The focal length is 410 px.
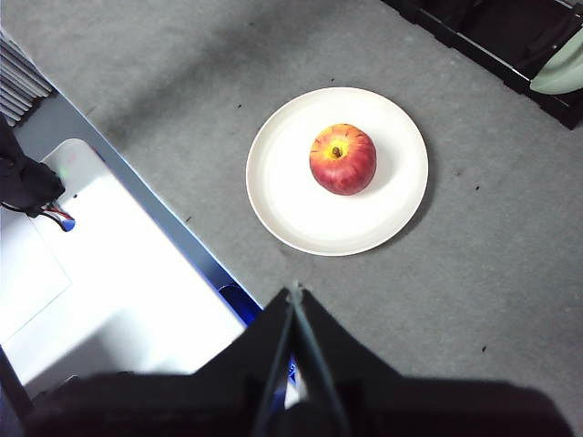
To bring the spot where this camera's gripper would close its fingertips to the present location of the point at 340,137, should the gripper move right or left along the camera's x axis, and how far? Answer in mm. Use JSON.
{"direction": "right", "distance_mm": 42}

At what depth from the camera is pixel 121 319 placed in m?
0.46

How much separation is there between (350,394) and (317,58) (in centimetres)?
51.2

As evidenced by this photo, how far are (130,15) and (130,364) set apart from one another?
47.8 centimetres

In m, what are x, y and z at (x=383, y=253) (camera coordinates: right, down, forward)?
(0.091, 0.039, 0.441)

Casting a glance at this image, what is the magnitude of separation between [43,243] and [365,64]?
0.45 meters

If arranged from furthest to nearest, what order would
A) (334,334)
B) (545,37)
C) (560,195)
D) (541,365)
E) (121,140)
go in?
1. (121,140)
2. (545,37)
3. (560,195)
4. (541,365)
5. (334,334)

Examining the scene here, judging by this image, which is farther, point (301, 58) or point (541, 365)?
point (301, 58)

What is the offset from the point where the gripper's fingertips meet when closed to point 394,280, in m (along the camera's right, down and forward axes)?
(0.101, 0.041, 0.297)

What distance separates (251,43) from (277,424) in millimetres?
538

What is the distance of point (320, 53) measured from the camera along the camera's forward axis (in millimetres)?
525

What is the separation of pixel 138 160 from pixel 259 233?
18.8 cm

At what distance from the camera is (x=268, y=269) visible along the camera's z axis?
45.6 cm

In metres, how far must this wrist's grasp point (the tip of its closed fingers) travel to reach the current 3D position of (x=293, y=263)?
0.32

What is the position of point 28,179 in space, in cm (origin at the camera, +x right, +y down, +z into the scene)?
(-30.4, -4.2, 46.4)

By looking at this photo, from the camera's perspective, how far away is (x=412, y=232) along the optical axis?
44.2cm

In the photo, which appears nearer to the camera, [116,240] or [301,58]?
[116,240]

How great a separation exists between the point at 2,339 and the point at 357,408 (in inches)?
21.96

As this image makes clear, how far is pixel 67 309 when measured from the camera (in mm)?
475

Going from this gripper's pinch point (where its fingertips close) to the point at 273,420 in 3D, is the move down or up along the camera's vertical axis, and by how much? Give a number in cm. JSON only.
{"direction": "down", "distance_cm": 1.9}

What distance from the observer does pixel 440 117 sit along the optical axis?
1.550 feet

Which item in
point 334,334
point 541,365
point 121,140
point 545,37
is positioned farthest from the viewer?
point 121,140

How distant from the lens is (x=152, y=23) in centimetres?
58.3

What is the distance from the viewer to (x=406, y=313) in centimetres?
42.0

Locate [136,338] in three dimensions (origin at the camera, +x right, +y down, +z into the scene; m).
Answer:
(-0.178, 0.133, 0.452)

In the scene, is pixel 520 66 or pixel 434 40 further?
pixel 434 40

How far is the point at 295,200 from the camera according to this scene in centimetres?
46.7
